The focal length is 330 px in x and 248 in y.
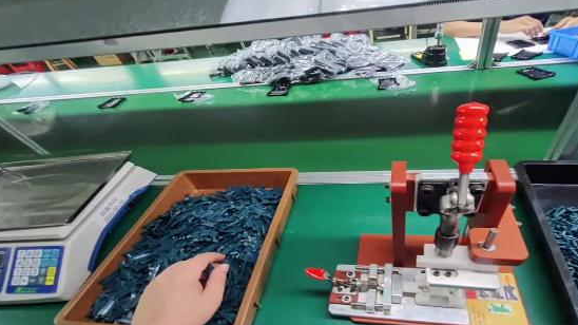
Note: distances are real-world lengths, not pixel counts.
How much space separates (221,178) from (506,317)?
55.6cm

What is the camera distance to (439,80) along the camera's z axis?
1.153 metres

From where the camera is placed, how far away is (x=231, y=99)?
1226 mm

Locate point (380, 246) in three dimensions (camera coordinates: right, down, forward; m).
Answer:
(0.136, 0.166, 0.467)

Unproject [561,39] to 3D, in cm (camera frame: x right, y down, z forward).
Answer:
(83.3, -50.1, 94.7)

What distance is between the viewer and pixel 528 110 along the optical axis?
4.576ft

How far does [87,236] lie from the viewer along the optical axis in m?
0.573

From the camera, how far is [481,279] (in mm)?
308

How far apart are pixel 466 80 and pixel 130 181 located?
106.5 centimetres

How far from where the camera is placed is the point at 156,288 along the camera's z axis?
1.243ft

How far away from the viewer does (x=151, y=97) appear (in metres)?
1.274

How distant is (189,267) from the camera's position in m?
0.392

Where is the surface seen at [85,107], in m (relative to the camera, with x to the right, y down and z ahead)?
(-0.752, -0.268, 1.389)

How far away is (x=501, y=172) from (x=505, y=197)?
3.2 cm

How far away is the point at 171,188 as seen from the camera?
65.9cm
